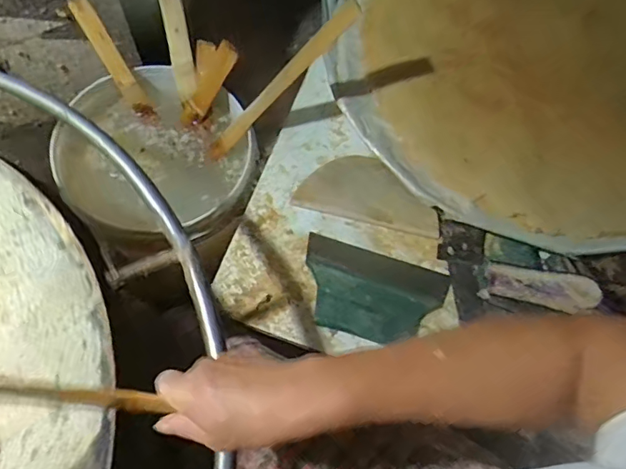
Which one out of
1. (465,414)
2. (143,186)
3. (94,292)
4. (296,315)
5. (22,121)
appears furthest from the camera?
(22,121)

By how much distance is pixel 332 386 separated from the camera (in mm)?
347

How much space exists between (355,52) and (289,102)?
135 millimetres

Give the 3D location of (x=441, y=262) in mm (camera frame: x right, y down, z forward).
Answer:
(178, 38, 701)

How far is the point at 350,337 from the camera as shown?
645mm

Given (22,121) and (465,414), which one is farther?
(22,121)

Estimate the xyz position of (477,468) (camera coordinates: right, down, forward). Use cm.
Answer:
(15.9, 22.6, 48.8)

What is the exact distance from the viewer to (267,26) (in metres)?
1.378

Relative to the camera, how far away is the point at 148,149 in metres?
0.774

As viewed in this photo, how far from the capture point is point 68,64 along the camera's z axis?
2.837ft

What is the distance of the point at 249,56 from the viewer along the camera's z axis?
4.791ft

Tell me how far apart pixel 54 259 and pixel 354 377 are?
1.006 feet

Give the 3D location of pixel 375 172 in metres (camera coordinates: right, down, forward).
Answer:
(0.091, -0.090, 0.736)

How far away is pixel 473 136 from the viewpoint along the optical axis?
0.740 meters

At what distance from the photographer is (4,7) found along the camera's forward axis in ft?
2.457

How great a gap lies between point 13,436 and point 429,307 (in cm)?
48.3

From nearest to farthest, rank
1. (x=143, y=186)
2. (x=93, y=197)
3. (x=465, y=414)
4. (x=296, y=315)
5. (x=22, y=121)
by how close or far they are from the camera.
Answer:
1. (x=465, y=414)
2. (x=143, y=186)
3. (x=296, y=315)
4. (x=93, y=197)
5. (x=22, y=121)

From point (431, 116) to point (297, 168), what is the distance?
0.740 feet

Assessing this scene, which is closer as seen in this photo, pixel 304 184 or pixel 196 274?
pixel 196 274

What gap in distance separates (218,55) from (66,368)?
488mm

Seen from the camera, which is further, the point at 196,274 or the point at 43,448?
the point at 196,274

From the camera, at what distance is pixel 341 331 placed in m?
0.648

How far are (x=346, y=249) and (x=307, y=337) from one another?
0.138 m
